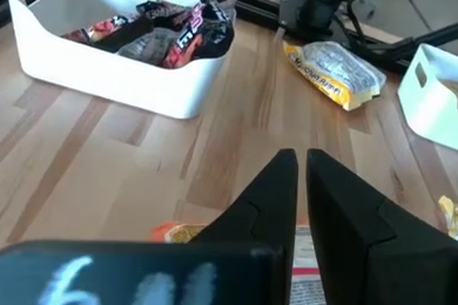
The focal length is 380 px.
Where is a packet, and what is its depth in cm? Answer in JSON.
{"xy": [344, 76], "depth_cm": 51.1}
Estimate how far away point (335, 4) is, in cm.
60.9
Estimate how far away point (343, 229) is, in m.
0.071
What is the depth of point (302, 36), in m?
0.621
